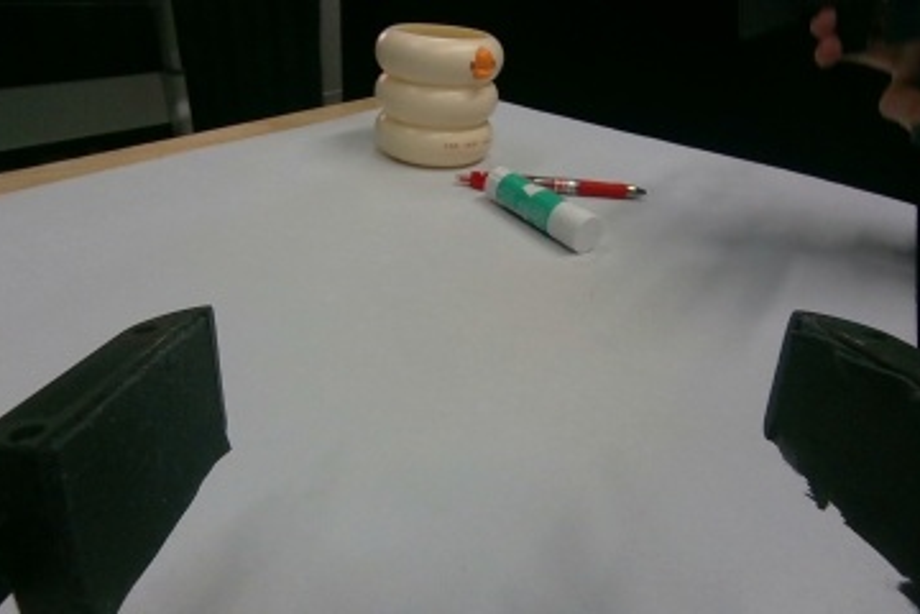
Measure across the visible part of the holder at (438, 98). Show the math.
Actual span ~ 9.8 cm
Edges: (376, 95), (497, 95)
Apparent span = 497 - 376 = 121 px
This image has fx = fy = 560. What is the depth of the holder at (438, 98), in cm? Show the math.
Depth = focal length * actual span / apparent span = 560 * 9.8 / 121 = 45.4 cm
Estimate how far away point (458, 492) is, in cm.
19.3
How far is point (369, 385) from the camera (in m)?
0.235
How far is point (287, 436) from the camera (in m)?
0.208
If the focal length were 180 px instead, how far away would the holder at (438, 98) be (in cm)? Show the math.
Depth = focal length * actual span / apparent span = 180 * 9.8 / 121 = 14.6 cm
